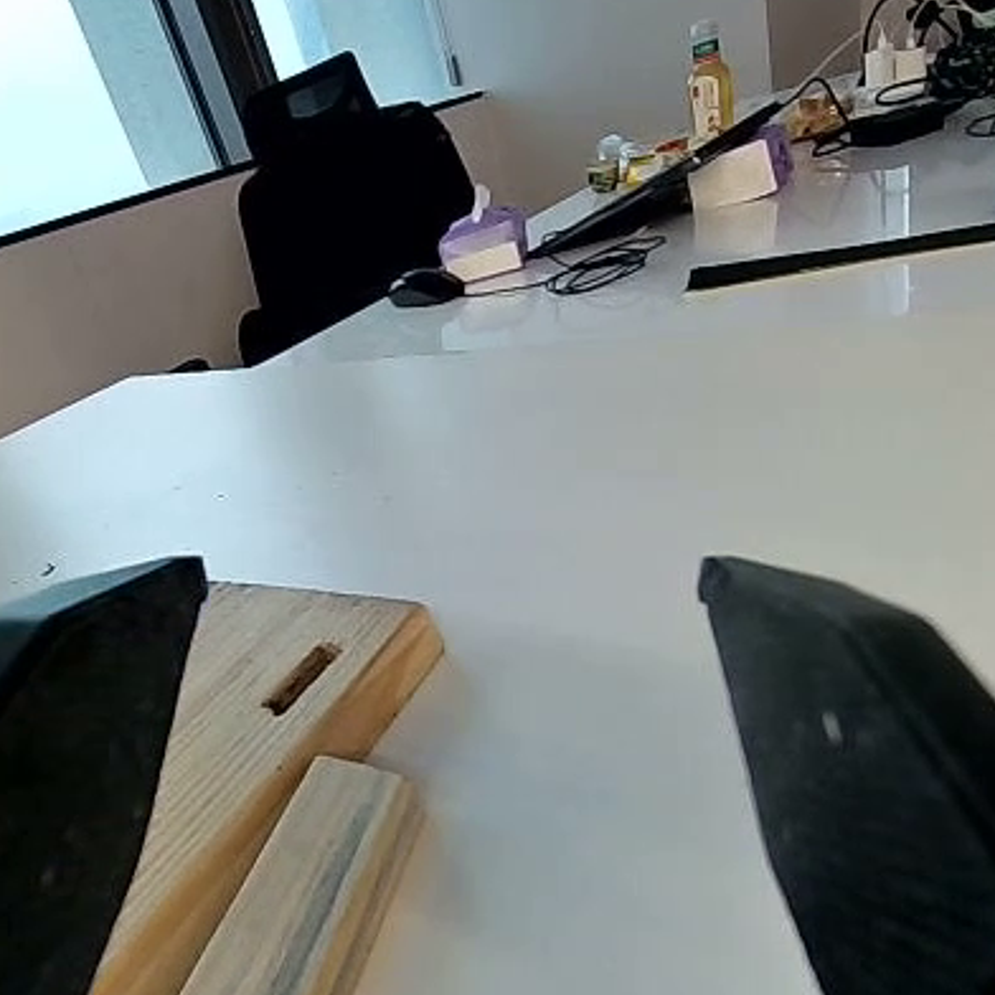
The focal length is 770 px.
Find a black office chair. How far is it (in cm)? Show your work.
Position in the image: (343, 186)
Edges: (244, 233), (449, 131)
Size in the image = √((449 − 244)² + (233 − 131)²) = 229 px
Physical size ≈ 48.4 cm
Distance = focal length × physical size / size in the image = 770 × 48.4 / 229 = 162.7 cm
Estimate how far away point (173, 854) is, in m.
0.224
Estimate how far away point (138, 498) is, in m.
0.584
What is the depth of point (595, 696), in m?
0.267
